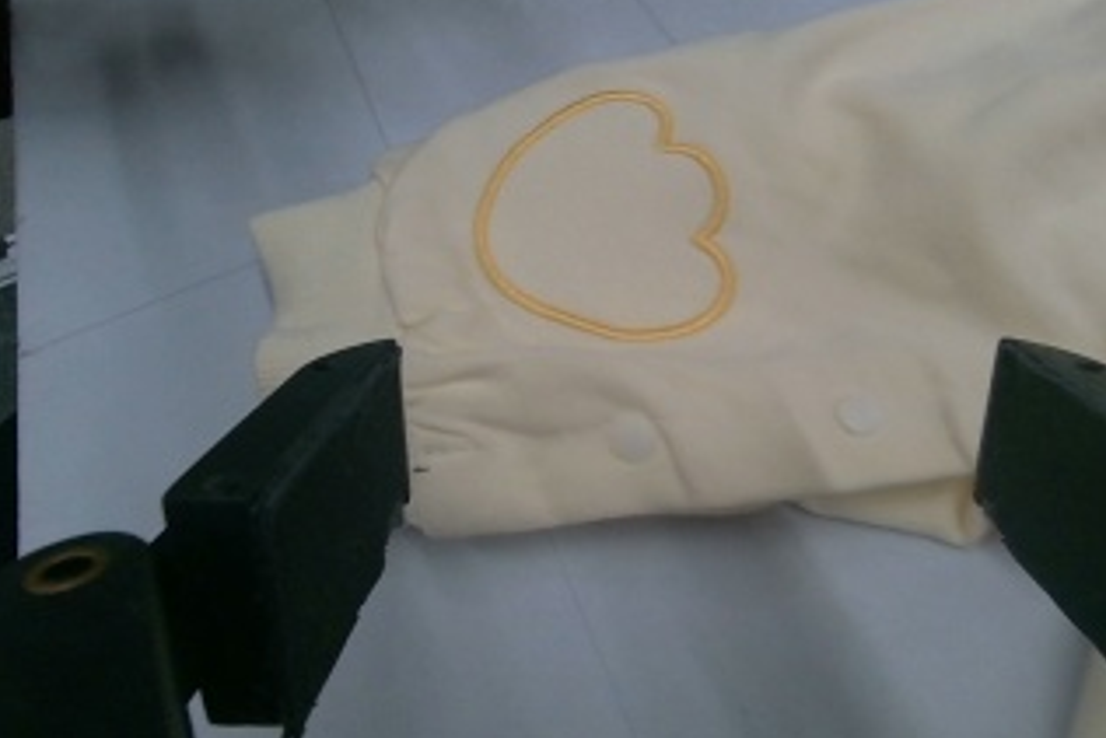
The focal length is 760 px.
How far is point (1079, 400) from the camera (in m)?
0.080
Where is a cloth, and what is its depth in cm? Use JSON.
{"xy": [698, 264], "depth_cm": 16.9}
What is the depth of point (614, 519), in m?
0.159
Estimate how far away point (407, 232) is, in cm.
16.8
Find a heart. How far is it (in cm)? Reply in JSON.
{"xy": [582, 323], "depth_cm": 16.2}
